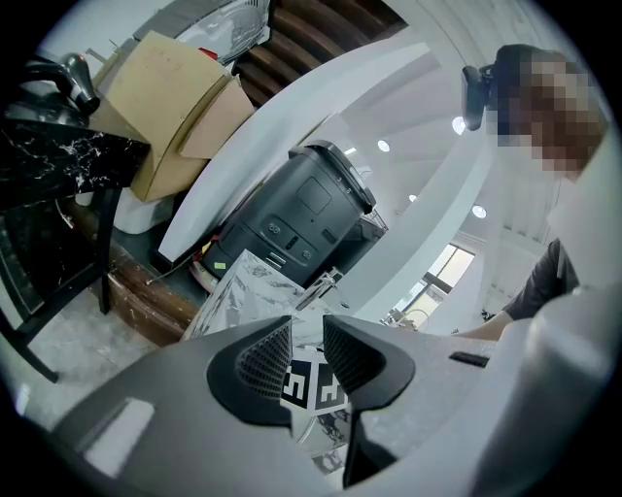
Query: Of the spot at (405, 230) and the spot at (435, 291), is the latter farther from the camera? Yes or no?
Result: yes
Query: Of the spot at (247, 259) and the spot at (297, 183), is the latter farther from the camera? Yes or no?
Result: yes
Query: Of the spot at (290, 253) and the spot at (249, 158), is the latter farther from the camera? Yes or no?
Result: no
